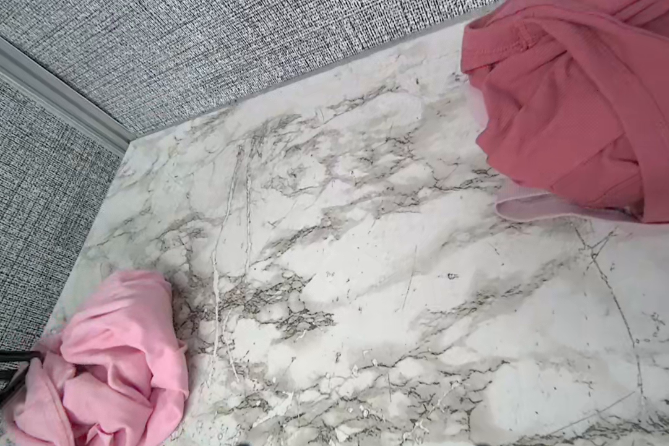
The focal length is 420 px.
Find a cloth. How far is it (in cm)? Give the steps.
Position in the image: (98, 408)
Edge pixels: (58, 334), (161, 442)
Size in pixels = sqrt((161 - 58)^2 + (442 - 334)^2) = 149 px
True size: about 15.0 cm
Distance = focal length * true size / size in pixels = 420 * 15.0 / 149 = 42.3 cm
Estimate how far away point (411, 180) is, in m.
0.39
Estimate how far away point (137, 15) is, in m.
0.58
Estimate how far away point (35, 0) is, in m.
0.59
